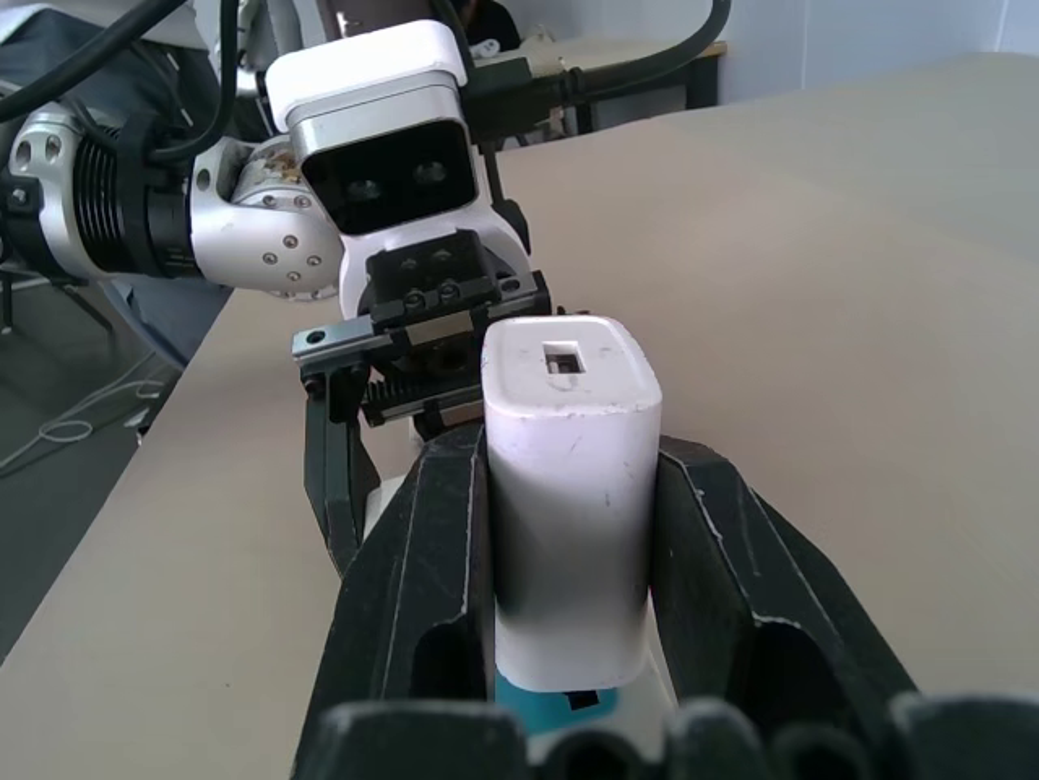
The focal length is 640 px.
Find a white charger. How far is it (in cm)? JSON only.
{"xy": [572, 489], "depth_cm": 7.9}
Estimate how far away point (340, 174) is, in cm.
15.8
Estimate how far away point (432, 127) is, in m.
0.15
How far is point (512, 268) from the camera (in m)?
0.19
